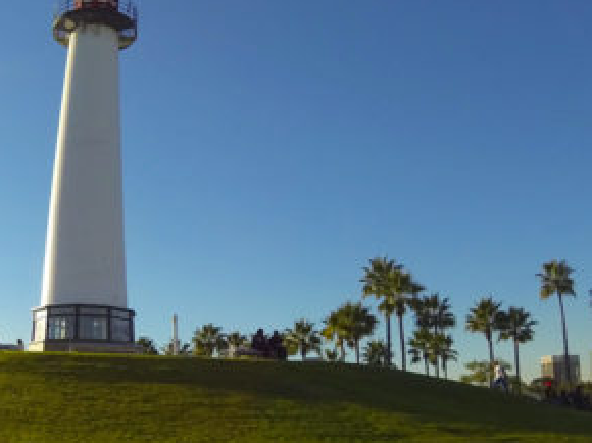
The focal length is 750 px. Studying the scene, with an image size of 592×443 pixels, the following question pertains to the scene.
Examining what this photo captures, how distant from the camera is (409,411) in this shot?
2770 centimetres

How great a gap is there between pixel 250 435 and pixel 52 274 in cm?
2513

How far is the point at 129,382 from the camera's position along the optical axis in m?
27.5

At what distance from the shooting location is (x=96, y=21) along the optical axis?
47.7m

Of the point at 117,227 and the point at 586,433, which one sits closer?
the point at 586,433

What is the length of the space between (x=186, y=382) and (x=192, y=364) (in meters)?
3.04

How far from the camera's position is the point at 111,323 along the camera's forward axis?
43307 mm

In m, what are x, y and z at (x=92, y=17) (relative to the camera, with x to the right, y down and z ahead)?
(-13.47, -13.42, 47.56)

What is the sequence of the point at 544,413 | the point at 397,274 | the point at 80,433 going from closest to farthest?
1. the point at 80,433
2. the point at 544,413
3. the point at 397,274

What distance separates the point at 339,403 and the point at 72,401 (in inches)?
366

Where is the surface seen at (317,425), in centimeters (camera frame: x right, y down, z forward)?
(55, 620, 2368)

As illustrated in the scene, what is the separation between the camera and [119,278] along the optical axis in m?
44.7

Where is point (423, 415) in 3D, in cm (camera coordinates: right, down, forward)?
(429, 666, 2716)

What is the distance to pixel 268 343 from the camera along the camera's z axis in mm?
42530

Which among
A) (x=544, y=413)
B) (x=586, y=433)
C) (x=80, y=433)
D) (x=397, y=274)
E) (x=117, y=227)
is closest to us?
(x=80, y=433)

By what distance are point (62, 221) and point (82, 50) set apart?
11.5 m

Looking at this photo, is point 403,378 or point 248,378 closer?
point 248,378

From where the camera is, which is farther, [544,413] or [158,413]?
[544,413]

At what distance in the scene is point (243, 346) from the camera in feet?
152

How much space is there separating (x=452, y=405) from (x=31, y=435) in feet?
56.9

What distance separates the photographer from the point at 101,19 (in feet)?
157

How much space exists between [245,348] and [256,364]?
11838 mm

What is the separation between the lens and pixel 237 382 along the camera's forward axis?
95.8 feet
